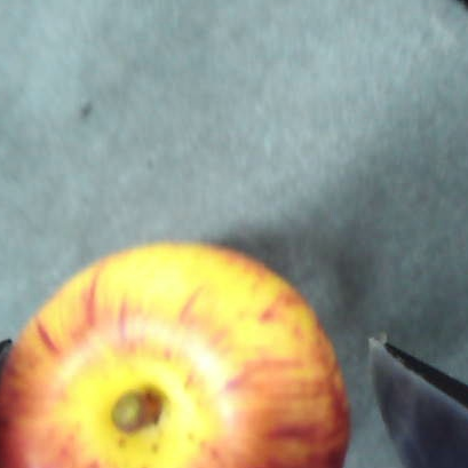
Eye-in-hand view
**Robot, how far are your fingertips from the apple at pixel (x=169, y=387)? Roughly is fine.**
~4 centimetres

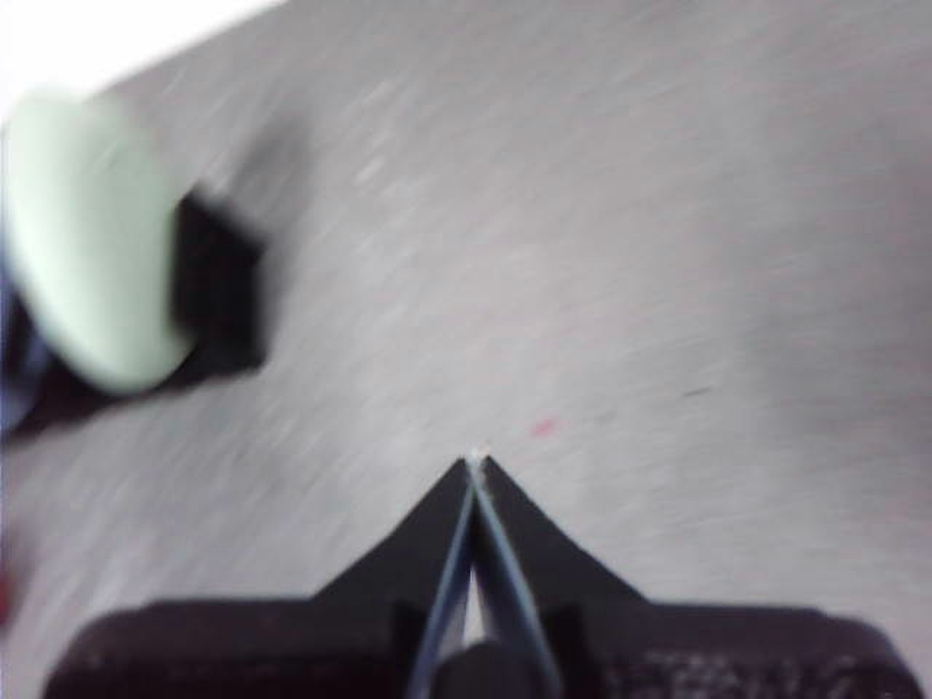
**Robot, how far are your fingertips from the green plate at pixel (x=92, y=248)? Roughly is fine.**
~31 centimetres

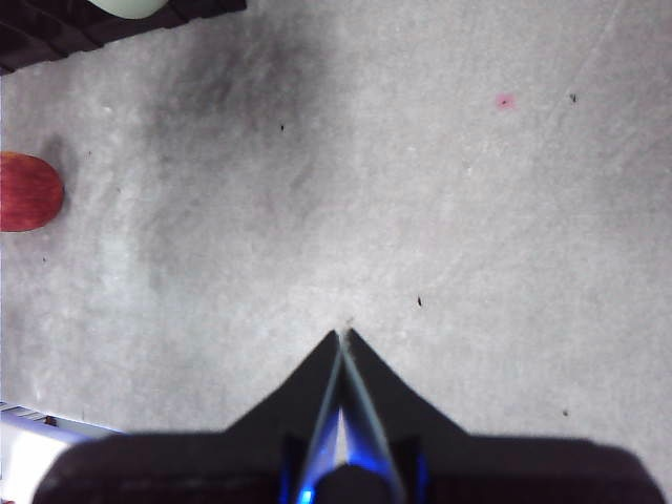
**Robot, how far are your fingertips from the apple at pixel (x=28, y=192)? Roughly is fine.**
~41 centimetres

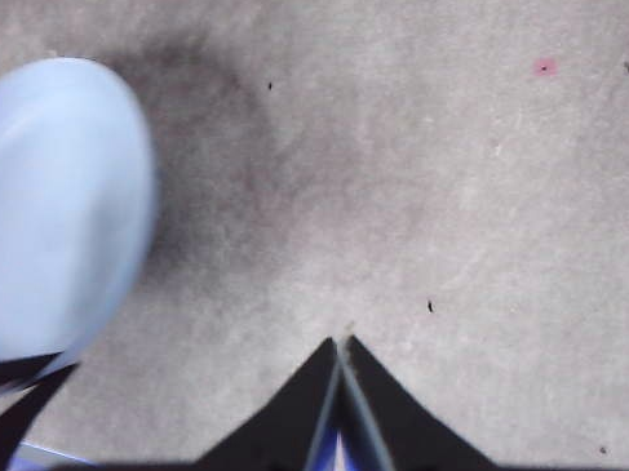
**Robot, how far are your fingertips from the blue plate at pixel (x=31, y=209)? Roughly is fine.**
~29 centimetres

